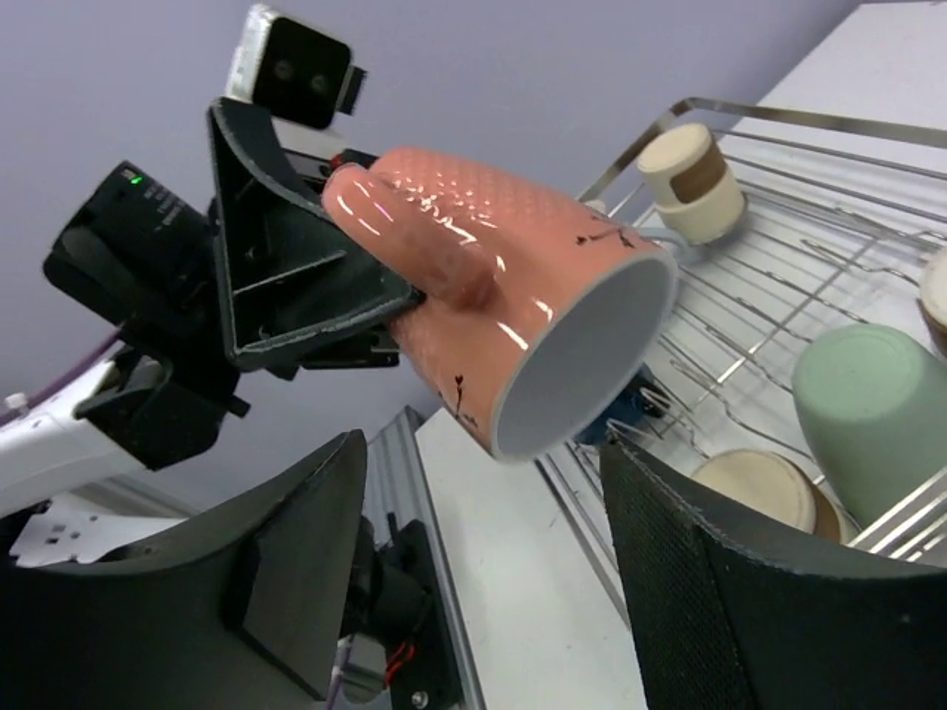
Advance the TCP 100 mm along its approach direction: would it remain short of the pale green handleless tumbler located at x=873, y=400?
1. No
2. Yes
1
how much do we shift the wrist sideways to center the fingers on the pale green handleless tumbler located at x=873, y=400
1. right: 165 mm
2. left: 165 mm
1
